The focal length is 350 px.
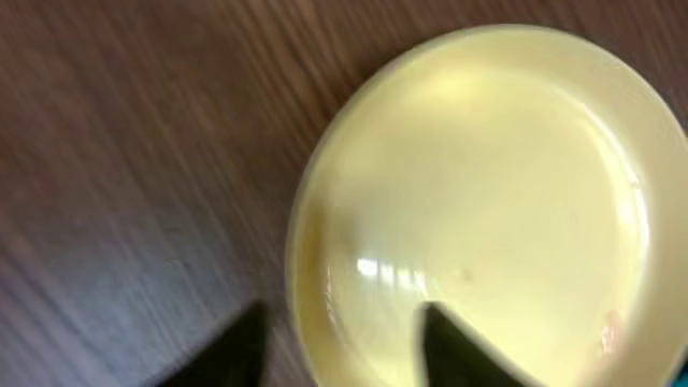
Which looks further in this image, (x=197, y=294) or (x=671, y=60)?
(x=671, y=60)

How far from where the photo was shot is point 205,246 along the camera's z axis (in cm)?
15.8

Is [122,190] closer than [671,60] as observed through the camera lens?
Yes

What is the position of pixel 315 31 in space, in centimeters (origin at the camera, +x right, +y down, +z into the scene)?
(-1.4, -7.4, 15.8)

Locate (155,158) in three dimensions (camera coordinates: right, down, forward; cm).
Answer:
(-8.4, -1.6, 15.3)

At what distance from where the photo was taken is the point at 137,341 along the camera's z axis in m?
0.16

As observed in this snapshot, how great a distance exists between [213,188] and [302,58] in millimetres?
71

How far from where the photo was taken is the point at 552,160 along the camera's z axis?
6.67 inches

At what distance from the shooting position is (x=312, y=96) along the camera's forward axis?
15.9cm

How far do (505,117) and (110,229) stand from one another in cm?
18.8

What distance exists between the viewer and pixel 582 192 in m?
0.17

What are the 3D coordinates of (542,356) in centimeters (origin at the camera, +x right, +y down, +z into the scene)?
(9.8, 8.1, 17.2)

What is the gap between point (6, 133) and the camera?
0.15m

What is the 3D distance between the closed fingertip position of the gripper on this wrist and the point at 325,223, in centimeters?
6.7

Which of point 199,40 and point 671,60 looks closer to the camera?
point 199,40

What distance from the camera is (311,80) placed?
0.16 m

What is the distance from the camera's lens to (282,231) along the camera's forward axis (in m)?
0.16

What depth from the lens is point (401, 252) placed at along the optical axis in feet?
0.54

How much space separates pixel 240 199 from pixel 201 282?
0.137ft

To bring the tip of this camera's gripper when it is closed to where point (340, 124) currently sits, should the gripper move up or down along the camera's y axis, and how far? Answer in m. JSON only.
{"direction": "up", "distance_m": 0.064}

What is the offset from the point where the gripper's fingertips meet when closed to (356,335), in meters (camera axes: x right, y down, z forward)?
(0.006, 0.033, 0.069)

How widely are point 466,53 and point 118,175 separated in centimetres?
16.1

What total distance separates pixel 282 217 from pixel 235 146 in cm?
3.8

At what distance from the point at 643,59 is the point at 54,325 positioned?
1.014 feet

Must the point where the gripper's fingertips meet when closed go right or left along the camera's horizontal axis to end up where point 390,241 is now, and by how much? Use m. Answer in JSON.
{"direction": "right", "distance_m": 0.022}
